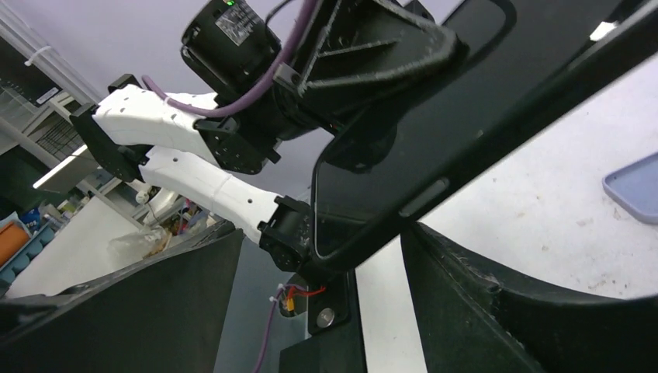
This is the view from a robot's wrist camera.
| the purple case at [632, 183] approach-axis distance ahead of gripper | 151 mm |
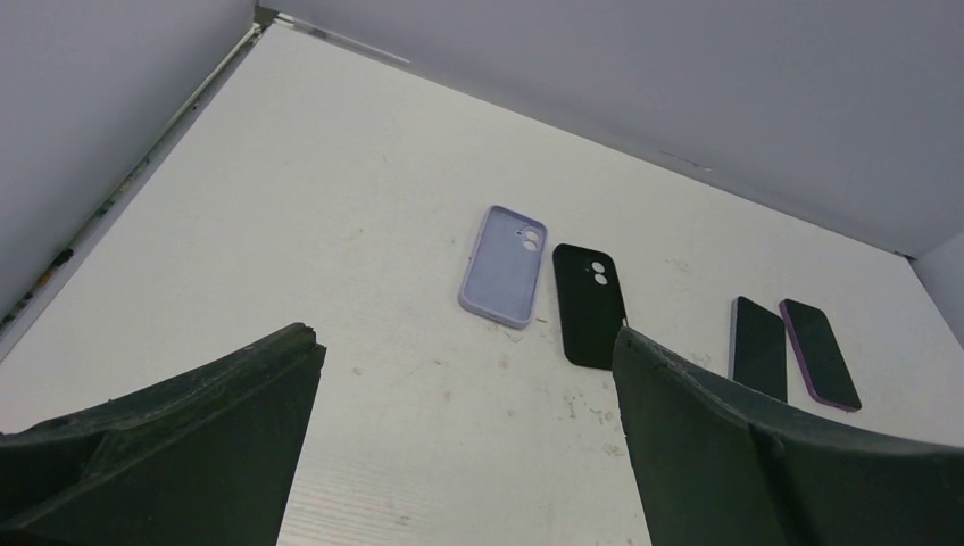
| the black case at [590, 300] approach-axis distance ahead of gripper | 239 mm |
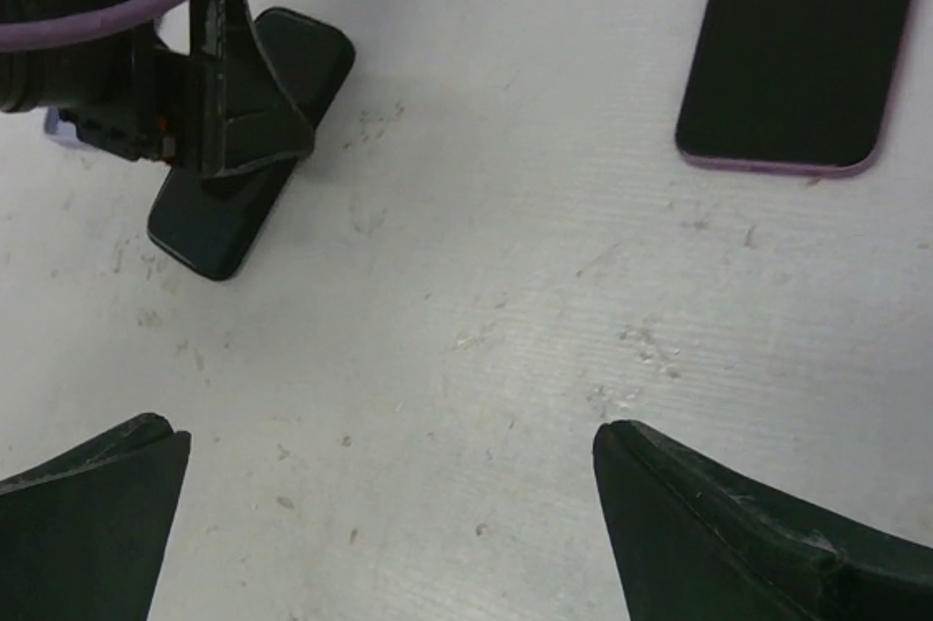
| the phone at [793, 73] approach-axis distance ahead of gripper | 166 mm |
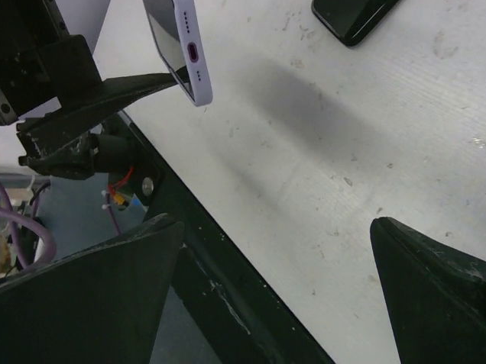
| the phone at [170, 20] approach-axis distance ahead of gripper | 112 mm |
